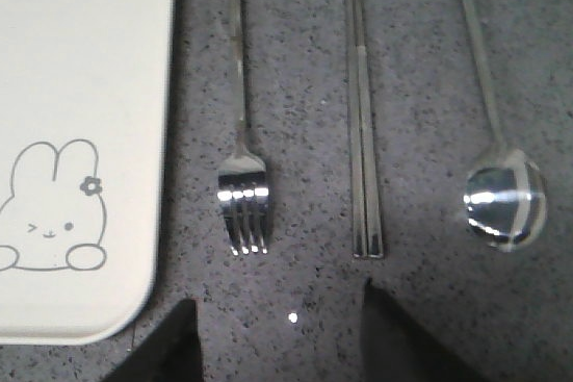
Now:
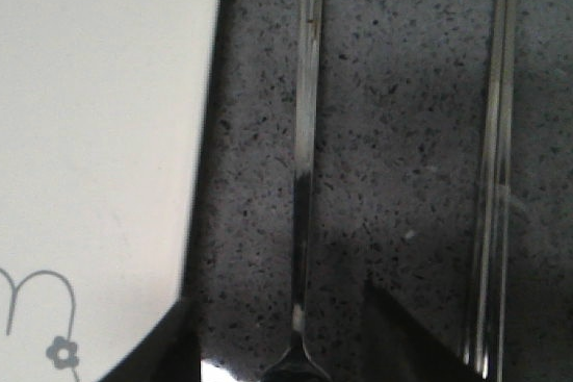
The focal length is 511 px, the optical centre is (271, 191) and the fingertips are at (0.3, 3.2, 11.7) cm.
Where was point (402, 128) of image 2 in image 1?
[298, 28]
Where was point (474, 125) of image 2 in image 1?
[341, 20]
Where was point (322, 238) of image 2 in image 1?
[255, 98]
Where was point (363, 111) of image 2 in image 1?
[273, 22]
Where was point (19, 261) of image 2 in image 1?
[59, 136]
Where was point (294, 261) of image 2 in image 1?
[238, 112]
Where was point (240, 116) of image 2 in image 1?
[196, 36]
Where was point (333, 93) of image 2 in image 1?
[253, 15]
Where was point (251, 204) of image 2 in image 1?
[207, 85]
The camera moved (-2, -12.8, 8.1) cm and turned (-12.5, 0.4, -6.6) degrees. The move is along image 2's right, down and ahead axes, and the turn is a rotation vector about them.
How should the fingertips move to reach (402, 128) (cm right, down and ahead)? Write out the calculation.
Same point in image 1: (298, 28)
Lens distortion: small
Corrected for the turn = (298, 28) rotated by (12.5, -0.4, 6.6) degrees = (324, -101)
Shift in y = -101 - 128 = -229 px
Pixels from centre = -101 - 191 = -292 px
Depth = (focal length * move down - pixels from centre * move ahead) / shift = (511 * (-12.8) - (-292) * 8.1) / (-229) = (-6540.8 - (-2365.2)) / (-229) = -4175.6 / (-229) = 18.2 cm
Right of the camera = (x - centre x) * depth / focal length = (402 - 271) * 18.2 / 511 = 4.7 cm
Down from the camera = (y - centre y) * depth / focal length = (128 - 191) * 18.2 / 511 = -2.2 cm
From the fingertips = (right, down, depth) - fingertips = (4.7, -2.2, 18.2) - (0.3, 3.2, 11.7) = (4.4, -5.4, 6.5) cm
If I closed now, would that point be between the fingertips? no
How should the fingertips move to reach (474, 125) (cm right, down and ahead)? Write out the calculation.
Same point in image 1: (341, 20)
Lens distortion: small
Corrected for the turn = (341, 20) rotated by (12.5, -0.4, 6.6) degrees = (372, -105)
Shift in y = -105 - 125 = -230 px
Pixels from centre = -105 - 191 = -296 px
Depth = (focal length * move down - pixels from centre * move ahead) / shift = (511 * (-12.8) - (-296) * 8.1) / (-230) = (-6540.8 - (-2397.6)) / (-230) = -4143.2 / (-230) = 18.0 cm
Right of the camera = (x - centre x) * depth / focal length = (474 - 271) * 18.0 / 511 = 7.2 cm
Down from the camera = (y - centre y) * depth / focal length = (125 - 191) * 18.0 / 511 = -2.3 cm
From the fingertips = (right, down, depth) - fingertips = (7.2, -2.3, 18.0) - (0.3, 3.2, 11.7) = (6.9, -5.5, 6.3) cm
If I closed now, would that point be between the fingertips? no
